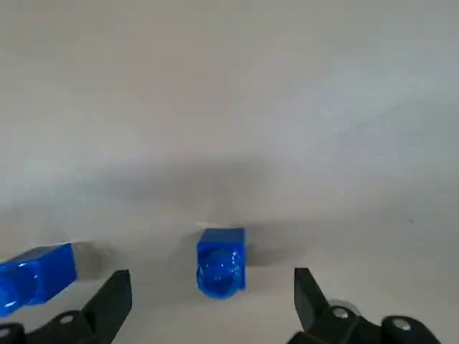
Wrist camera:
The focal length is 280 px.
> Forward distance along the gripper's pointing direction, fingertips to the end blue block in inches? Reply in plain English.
0.8 inches ahead.
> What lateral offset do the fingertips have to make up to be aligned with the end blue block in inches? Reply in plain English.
From here, 0.1 inches to the right.
